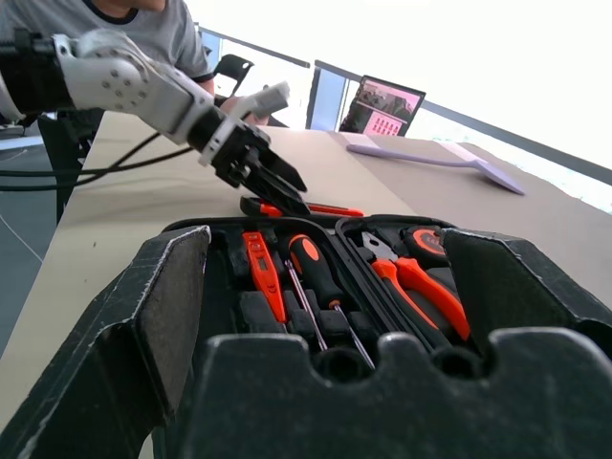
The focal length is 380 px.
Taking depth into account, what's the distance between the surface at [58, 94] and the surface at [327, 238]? 25.2cm
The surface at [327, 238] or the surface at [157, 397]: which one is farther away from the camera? The surface at [327, 238]
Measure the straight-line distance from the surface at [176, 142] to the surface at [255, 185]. 8.5cm
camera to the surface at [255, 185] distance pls 37.4cm
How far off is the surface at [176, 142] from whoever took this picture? 36.1cm
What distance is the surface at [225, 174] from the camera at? 36.7cm
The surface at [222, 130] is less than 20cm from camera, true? No
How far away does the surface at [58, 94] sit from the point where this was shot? 30.6cm
